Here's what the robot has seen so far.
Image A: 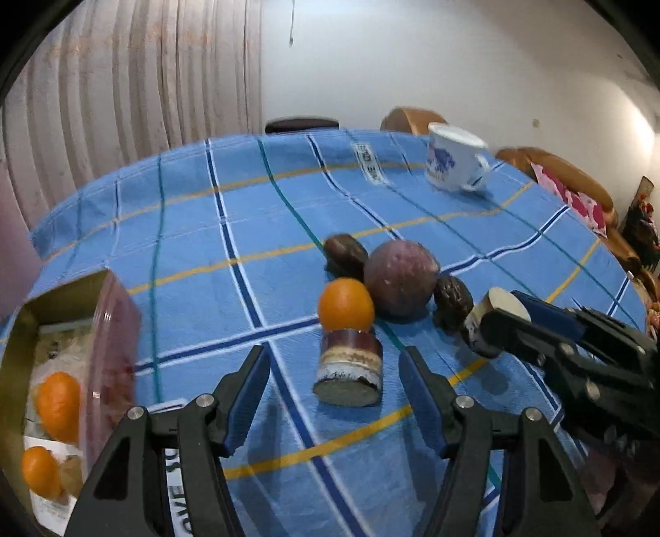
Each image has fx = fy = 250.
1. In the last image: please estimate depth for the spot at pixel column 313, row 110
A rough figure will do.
approximately 205 cm
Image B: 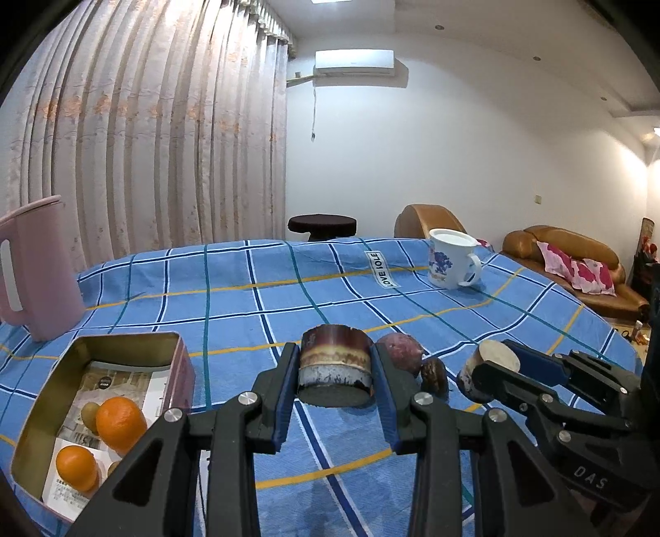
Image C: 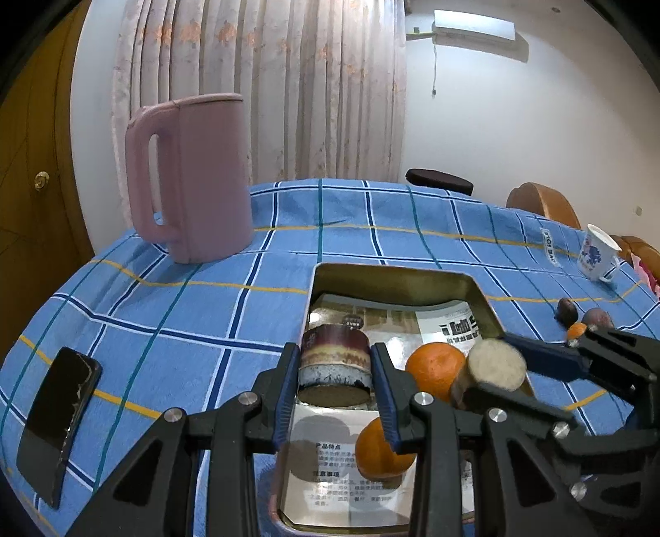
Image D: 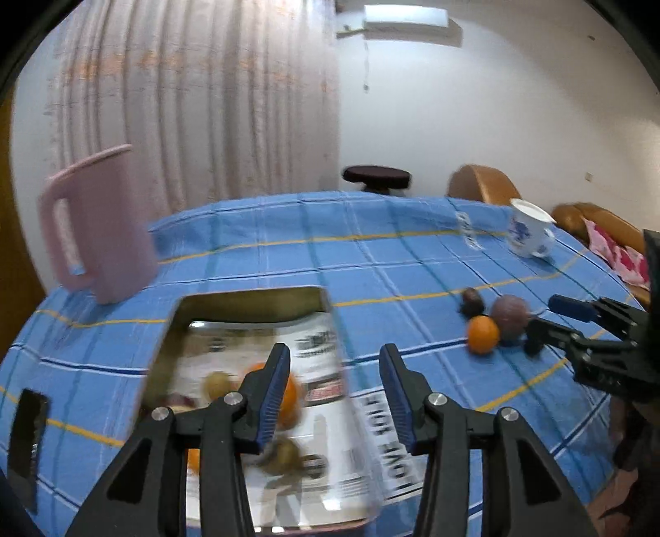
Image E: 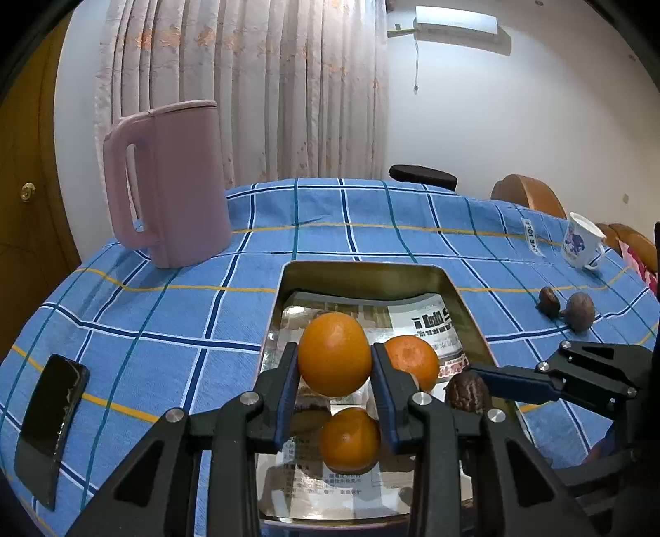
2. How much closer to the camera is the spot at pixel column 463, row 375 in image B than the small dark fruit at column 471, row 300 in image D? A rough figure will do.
12 cm
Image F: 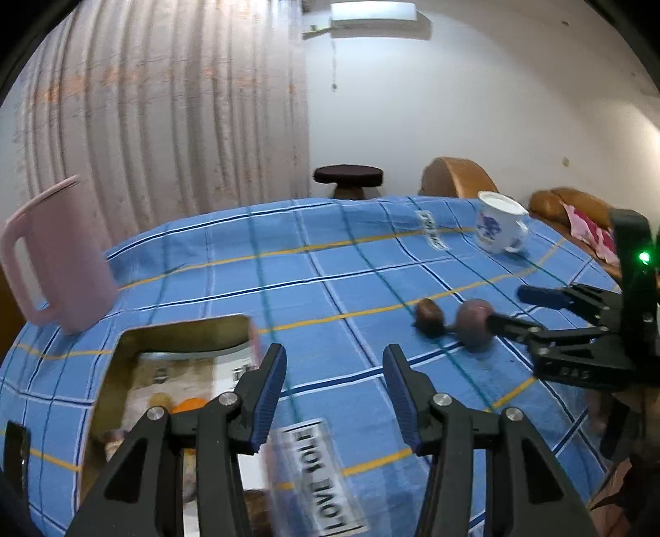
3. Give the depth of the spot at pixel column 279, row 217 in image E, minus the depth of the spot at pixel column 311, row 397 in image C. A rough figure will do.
29 cm
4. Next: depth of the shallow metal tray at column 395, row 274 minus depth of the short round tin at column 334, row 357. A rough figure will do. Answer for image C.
approximately 12 cm
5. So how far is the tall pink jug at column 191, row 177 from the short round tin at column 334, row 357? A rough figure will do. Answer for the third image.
approximately 27 cm
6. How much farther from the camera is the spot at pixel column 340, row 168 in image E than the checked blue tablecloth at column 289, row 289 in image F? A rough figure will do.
150 cm
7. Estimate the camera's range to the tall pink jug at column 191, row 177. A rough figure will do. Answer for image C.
approximately 25 cm
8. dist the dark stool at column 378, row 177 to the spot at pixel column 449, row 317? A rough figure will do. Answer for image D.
approximately 195 cm
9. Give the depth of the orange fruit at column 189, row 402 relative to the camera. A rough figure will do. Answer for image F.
approximately 15 cm
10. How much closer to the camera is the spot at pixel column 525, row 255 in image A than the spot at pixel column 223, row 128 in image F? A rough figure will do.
93 cm
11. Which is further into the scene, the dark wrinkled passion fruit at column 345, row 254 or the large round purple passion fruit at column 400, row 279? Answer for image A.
the dark wrinkled passion fruit
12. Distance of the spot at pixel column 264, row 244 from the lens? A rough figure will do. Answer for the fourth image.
approximately 39 cm
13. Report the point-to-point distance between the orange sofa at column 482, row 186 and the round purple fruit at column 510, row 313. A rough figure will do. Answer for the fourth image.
approximately 132 cm
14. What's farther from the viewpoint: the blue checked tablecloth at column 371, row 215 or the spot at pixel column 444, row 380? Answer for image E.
the blue checked tablecloth at column 371, row 215
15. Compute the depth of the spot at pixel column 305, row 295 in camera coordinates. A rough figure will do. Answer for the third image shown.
approximately 25 cm
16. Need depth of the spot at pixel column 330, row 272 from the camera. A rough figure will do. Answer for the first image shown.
approximately 20 cm
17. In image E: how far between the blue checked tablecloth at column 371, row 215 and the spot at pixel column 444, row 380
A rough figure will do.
approximately 30 cm
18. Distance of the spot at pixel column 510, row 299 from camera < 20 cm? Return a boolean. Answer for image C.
false
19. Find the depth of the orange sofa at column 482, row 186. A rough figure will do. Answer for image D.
approximately 118 cm
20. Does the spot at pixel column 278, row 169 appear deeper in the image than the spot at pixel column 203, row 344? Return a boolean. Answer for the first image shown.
true
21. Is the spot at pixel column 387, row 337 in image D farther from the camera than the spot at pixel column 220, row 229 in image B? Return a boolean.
false
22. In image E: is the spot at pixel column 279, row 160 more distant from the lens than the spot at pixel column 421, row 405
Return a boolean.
true
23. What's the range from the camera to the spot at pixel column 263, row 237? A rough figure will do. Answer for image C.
approximately 37 cm
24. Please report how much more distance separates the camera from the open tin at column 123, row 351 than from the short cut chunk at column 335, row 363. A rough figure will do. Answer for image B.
approximately 9 cm
